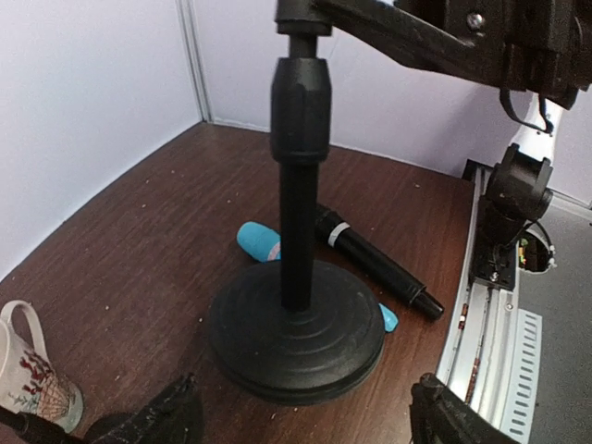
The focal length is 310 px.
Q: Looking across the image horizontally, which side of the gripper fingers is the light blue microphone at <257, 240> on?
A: left
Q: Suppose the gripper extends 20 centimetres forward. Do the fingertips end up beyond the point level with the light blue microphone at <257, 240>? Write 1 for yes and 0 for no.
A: 0
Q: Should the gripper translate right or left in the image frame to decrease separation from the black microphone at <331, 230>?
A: right
